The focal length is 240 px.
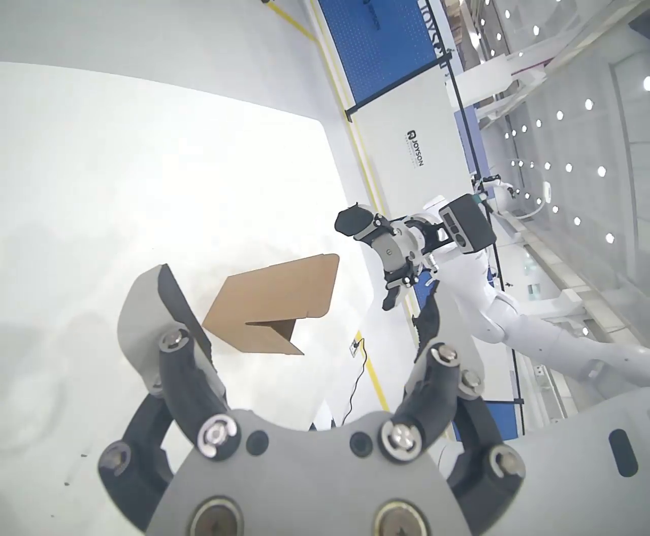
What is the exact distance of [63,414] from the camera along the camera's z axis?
177 mm

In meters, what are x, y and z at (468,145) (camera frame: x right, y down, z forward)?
(1.708, -1.366, 2.532)

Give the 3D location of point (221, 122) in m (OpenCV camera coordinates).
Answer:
(-0.146, -0.246, 0.389)

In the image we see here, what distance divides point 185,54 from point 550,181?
274.20 inches

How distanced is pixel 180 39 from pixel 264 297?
1.554 m

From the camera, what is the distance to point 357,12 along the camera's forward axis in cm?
245.1

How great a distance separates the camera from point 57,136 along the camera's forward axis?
20.5cm

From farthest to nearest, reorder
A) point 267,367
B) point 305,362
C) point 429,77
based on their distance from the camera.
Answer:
1. point 429,77
2. point 305,362
3. point 267,367

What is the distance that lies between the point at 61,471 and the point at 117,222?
22.1 centimetres

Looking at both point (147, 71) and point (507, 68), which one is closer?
point (147, 71)

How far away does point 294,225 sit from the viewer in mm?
516

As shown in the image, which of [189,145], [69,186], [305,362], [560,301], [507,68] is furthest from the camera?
[560,301]

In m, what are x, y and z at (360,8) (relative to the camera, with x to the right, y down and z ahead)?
(0.536, -2.852, 2.425)

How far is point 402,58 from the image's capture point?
2428 mm

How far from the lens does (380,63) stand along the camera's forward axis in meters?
2.550

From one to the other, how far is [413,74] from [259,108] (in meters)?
2.890

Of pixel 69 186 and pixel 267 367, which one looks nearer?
pixel 69 186

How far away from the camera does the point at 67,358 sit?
188 mm

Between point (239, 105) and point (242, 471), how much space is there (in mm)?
531

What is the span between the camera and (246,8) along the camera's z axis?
1612 mm

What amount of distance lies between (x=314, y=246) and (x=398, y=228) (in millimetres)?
246

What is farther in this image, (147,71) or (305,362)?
(147,71)

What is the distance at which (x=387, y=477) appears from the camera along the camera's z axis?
4.9cm
